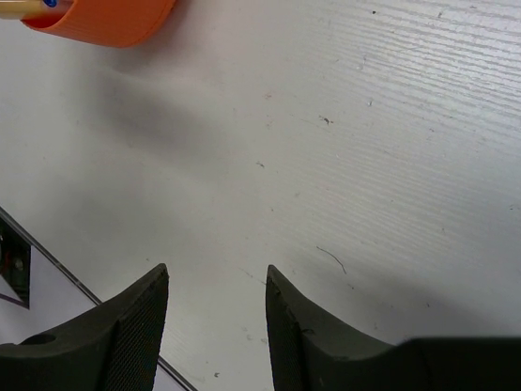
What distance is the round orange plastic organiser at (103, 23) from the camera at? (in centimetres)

Around 27.6 cm

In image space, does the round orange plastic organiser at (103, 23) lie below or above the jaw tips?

Above

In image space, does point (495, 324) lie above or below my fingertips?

Below

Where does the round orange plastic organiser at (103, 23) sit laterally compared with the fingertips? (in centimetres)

Left by 9.2 cm

